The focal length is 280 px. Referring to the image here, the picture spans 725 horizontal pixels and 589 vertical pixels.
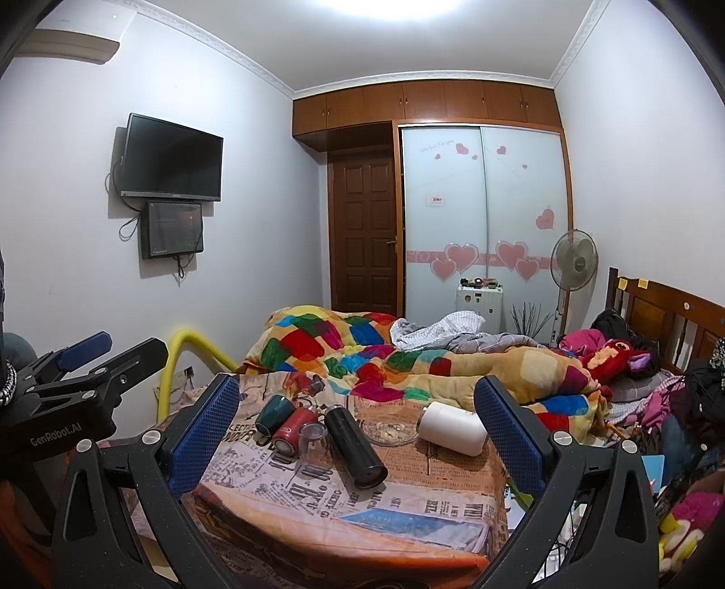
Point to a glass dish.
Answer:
(391, 433)

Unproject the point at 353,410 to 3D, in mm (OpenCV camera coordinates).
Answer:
(-1, 322, 775)

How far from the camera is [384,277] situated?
305.7 centimetres

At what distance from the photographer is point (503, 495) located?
0.340 meters

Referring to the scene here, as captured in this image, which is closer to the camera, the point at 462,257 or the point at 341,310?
the point at 462,257

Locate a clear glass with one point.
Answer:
(312, 441)

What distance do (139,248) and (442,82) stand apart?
8.540ft

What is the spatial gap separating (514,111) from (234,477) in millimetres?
2843

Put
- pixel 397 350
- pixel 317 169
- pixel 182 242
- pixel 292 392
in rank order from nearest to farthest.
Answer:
1. pixel 292 392
2. pixel 397 350
3. pixel 182 242
4. pixel 317 169

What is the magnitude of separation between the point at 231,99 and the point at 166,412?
2.073 m

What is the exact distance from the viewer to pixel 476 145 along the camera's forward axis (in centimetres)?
192.8

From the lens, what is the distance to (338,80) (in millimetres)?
2045

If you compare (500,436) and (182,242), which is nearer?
(500,436)

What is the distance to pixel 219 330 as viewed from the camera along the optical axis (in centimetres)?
170.0

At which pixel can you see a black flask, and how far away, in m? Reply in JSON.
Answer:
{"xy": [355, 446], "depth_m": 0.447}

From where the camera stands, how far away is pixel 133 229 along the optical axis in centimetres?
103.1

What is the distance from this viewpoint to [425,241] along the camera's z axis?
2.270 meters

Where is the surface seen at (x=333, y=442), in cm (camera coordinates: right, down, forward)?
(-4.0, 28.2, 50.4)

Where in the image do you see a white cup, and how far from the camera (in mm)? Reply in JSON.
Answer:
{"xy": [453, 426], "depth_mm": 457}

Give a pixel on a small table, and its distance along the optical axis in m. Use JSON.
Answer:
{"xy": [316, 493], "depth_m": 0.399}

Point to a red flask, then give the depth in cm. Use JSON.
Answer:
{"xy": [290, 430], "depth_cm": 49.8}

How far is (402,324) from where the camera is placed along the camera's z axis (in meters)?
1.335

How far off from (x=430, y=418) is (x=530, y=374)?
44.8 centimetres
